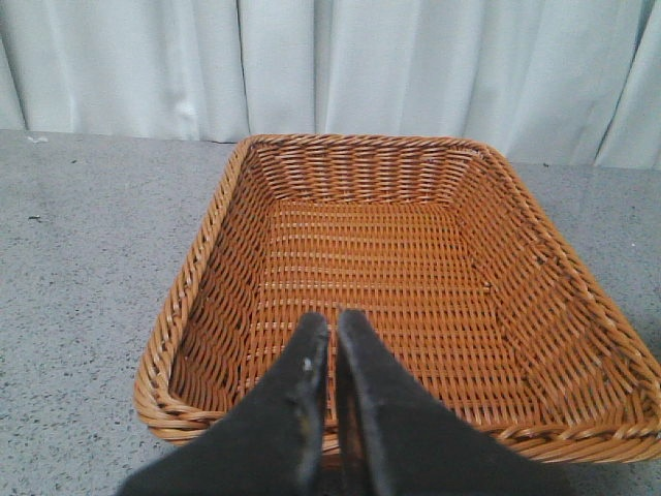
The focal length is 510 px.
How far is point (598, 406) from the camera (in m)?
0.255
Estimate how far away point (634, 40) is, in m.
0.548
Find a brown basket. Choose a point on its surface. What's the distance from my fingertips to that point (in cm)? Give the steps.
Where the fingertips would meet: pixel (329, 372), depth ≈ 11.6 cm
Brown basket: pixel (420, 233), depth ≈ 44.4 cm
Forward = object depth - fingertip depth = 44.4 - 11.6 = 32.8 cm
Right of the fingertips ≈ 7.9 cm
Down from the fingertips ≈ -2.8 cm
Straight-line distance = √(forward² + right² + down²) = √(32.8² + 7.9² + (-2.8)²) = 33.9 cm
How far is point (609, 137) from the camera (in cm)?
60.9
